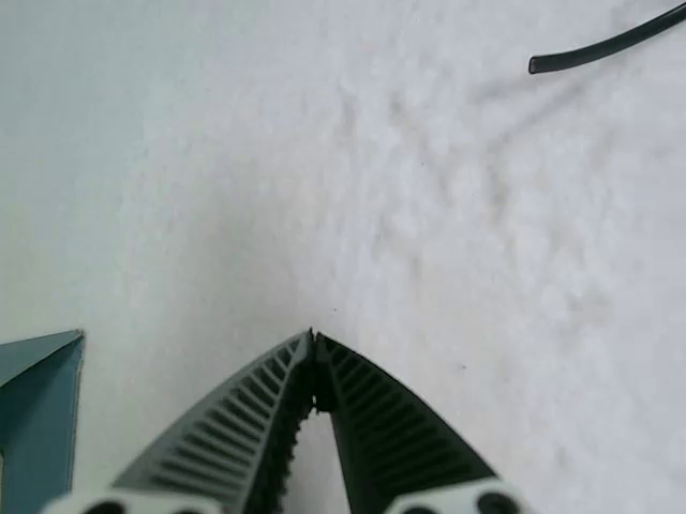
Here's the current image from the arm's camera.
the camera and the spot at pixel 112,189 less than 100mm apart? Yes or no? no
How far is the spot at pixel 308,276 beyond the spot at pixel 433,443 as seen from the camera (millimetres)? 97mm
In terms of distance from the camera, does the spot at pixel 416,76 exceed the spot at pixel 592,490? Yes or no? yes
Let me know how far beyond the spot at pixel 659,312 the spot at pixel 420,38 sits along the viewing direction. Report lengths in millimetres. 56mm
